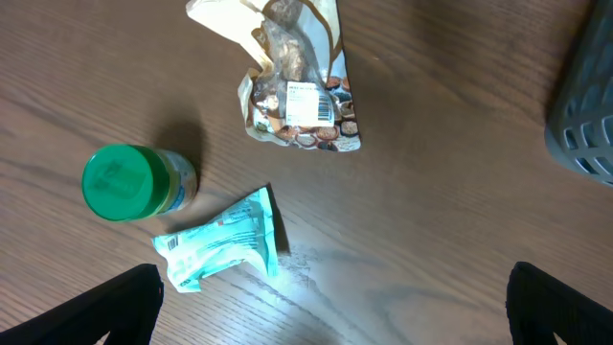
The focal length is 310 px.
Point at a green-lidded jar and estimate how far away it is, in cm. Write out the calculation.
Pixel: (139, 183)
Edge pixels: (139, 146), (139, 218)
Apparent size = 218 - 146 = 72 px
Actual size ≈ 6.1 cm
Distance = focal length × actual size / apparent size = 310 × 6.1 / 72 = 26.3 cm
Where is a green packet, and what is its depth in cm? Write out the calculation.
Pixel: (233, 240)
Edge pixels: (168, 276), (273, 229)
Apparent size = √((273 - 168)² + (276 - 229)²) = 115 px
Actual size ≈ 10.9 cm
Distance = focal length × actual size / apparent size = 310 × 10.9 / 115 = 29.4 cm
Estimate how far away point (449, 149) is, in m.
0.311
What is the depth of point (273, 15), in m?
0.287
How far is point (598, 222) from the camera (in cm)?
29.4
